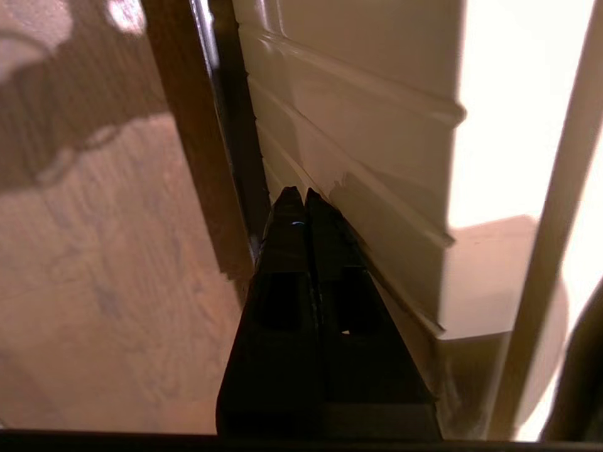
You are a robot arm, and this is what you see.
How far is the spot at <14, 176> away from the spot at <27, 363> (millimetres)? 286
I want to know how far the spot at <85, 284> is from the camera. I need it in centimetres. 50.9
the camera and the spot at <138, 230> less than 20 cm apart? no
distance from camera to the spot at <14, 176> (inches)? 16.4
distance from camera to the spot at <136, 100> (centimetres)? 42.9
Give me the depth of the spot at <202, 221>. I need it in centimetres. 52.8
